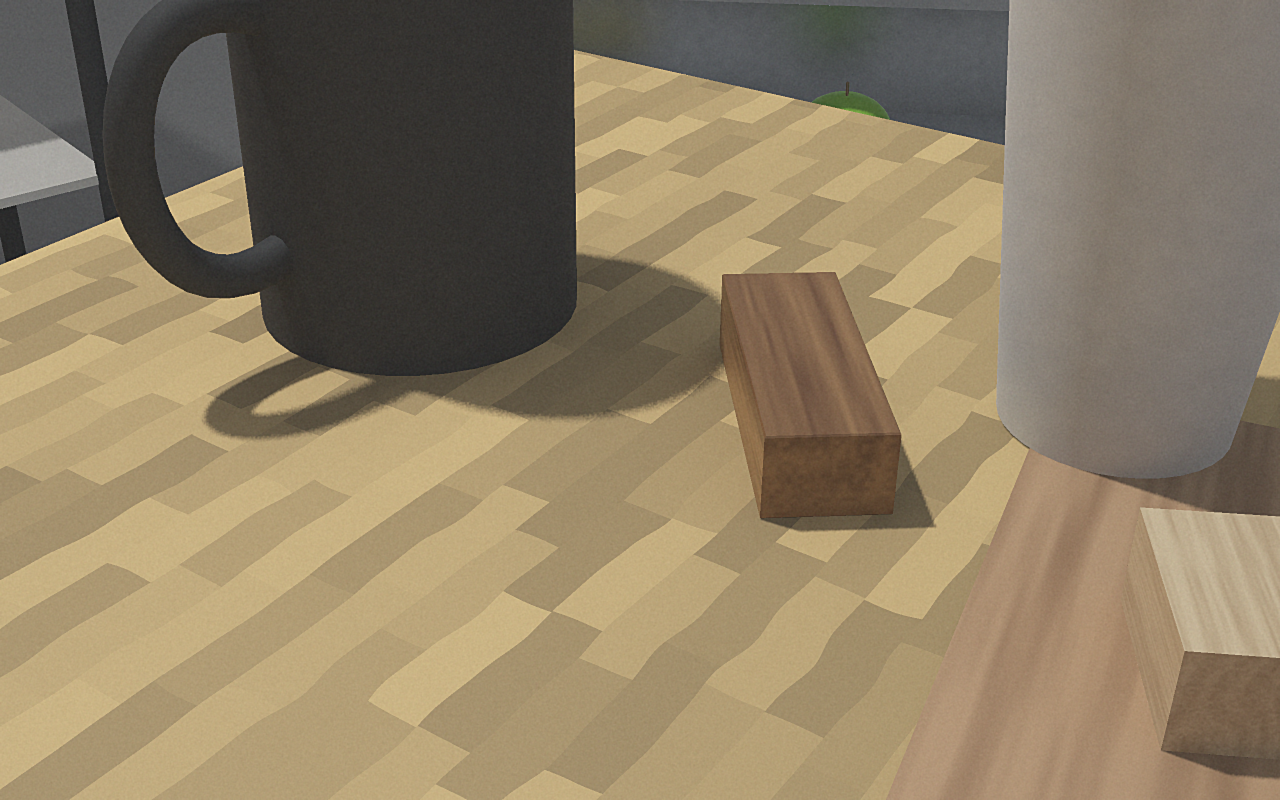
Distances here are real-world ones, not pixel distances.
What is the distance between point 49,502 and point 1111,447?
8.46 inches

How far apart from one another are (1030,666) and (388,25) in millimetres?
176

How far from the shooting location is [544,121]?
0.34 m

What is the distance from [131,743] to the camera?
247 mm

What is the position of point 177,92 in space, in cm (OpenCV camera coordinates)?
(-71.4, -47.5, 236.7)

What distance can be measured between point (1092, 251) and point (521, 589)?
12.6cm

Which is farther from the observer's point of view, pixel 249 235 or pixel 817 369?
pixel 249 235

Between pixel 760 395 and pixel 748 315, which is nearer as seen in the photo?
pixel 760 395

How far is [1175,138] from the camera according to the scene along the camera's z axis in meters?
0.27

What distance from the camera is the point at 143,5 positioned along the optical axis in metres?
2.77

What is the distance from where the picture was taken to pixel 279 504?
306 mm

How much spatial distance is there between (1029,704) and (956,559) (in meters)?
0.04

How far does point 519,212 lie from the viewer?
344mm

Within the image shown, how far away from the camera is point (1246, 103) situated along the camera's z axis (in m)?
0.27

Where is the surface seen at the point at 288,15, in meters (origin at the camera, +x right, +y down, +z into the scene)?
(-0.072, -0.079, 0.314)

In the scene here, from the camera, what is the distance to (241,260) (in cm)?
33.9

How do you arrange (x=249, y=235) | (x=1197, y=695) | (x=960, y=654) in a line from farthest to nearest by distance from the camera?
(x=249, y=235) → (x=960, y=654) → (x=1197, y=695)
